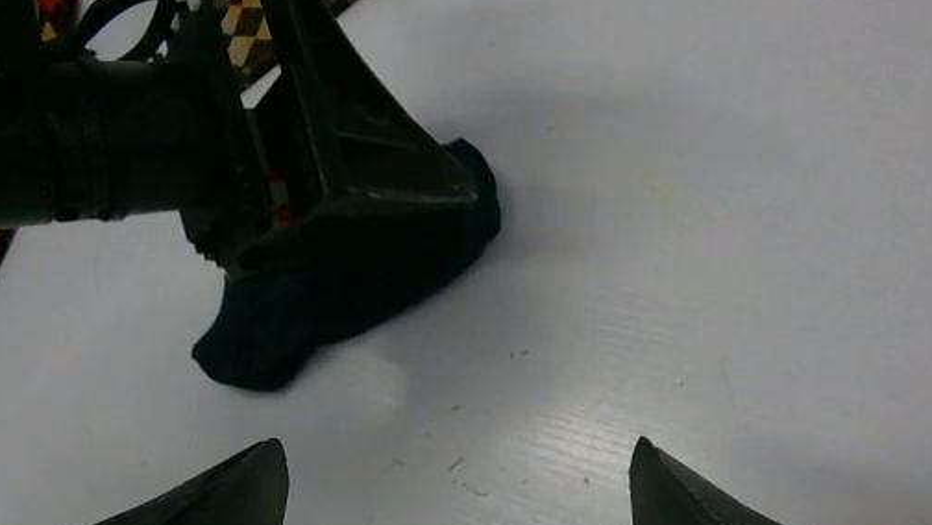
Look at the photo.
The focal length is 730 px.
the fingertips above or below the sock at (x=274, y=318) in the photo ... Below
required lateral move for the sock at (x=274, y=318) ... Left
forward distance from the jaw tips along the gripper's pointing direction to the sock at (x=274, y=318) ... 188 millimeters
